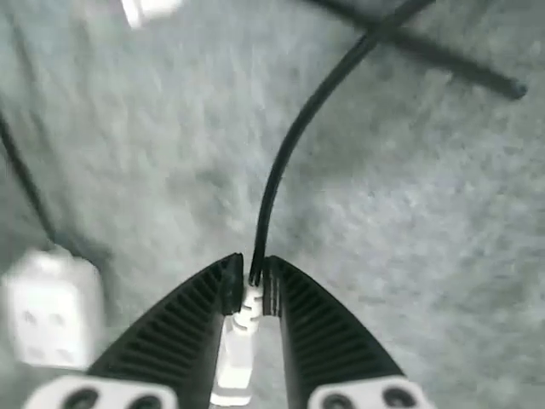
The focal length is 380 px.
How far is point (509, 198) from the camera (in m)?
0.149
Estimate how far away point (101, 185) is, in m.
0.147
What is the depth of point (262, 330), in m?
0.183
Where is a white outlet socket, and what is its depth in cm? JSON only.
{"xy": [49, 308], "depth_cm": 14.9}
